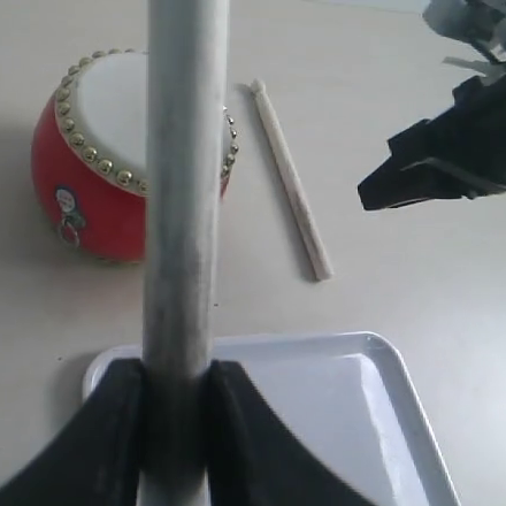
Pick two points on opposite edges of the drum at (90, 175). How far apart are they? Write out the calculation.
Actual span ≈ 12.7 cm
Edges: (90, 58), (90, 252)
Span in pixels = 252 - 58 = 194 px
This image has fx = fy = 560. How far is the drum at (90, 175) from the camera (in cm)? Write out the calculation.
Distance = focal length × actual span / span in pixels = 560 × 12.7 / 194 = 36.7 cm
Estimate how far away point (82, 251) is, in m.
0.415
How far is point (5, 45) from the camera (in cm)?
49.7
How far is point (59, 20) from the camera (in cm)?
53.8
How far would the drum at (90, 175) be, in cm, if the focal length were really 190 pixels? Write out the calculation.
Distance = focal length × actual span / span in pixels = 190 × 12.7 / 194 = 12.4 cm
